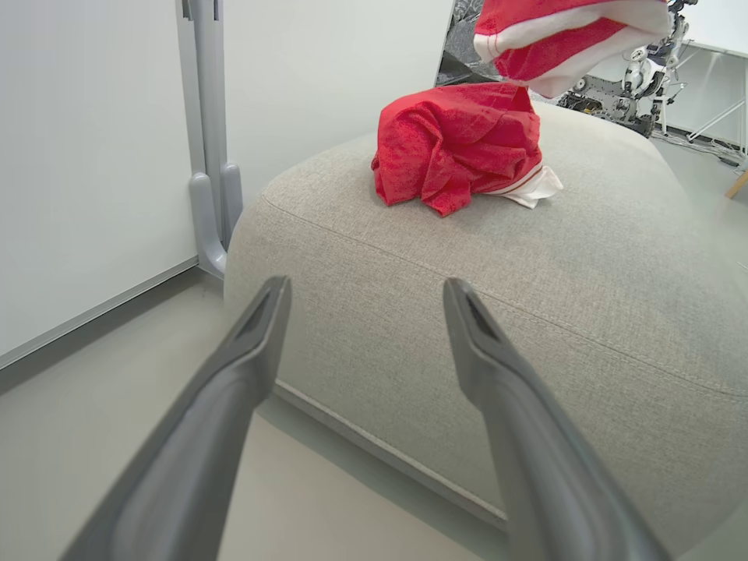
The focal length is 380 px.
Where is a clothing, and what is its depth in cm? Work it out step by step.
Pixel: (457, 137)
Opposite edges: (373, 158), (537, 141)
Size in pixels = √((537 - 373)² + (158 - 141)²) = 165 px
True size ≈ 15.8 cm
Distance from the camera = focal length × true size / size in pixels = 380 × 15.8 / 165 = 36.4 cm
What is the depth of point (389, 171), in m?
0.365
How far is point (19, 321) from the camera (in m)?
0.487
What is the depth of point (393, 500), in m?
0.487
